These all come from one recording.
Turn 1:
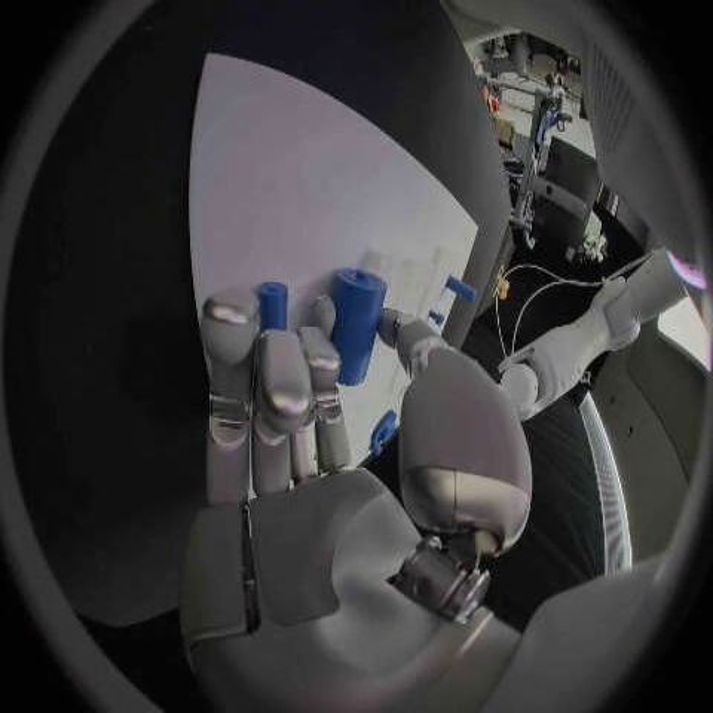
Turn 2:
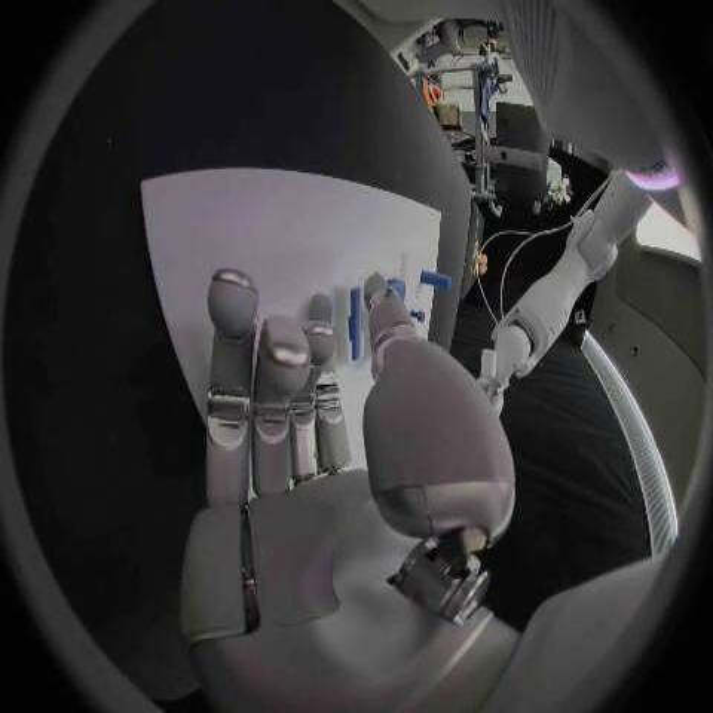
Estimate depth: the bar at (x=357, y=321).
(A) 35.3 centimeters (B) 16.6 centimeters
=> B
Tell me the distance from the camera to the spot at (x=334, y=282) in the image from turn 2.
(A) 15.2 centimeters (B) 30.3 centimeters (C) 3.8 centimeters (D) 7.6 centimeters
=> A
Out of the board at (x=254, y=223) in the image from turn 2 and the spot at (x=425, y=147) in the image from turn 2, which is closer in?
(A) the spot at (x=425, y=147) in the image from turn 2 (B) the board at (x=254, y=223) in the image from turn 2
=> B
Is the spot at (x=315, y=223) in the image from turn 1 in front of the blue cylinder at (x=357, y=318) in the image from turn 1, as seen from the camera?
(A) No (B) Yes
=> B
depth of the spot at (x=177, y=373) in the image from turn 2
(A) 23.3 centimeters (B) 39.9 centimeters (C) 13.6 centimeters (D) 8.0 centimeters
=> D
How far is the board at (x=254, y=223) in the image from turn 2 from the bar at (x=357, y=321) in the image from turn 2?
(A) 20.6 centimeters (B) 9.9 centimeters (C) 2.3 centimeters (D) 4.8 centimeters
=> B
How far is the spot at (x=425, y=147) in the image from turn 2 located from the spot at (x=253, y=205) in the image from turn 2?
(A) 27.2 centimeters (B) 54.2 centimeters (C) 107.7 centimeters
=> A
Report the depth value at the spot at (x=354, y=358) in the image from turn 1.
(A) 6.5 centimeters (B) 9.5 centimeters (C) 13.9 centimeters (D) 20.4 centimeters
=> C
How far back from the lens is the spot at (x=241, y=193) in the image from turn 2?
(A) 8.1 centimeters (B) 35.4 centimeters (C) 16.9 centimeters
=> A
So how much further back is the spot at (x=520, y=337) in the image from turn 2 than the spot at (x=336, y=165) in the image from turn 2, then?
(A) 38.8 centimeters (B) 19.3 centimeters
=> B
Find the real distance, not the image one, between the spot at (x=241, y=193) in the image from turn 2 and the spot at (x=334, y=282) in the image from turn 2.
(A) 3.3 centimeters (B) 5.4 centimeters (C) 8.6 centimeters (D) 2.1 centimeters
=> C
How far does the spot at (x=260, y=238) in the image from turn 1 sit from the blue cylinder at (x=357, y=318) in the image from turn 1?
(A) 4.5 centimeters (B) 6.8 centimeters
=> B
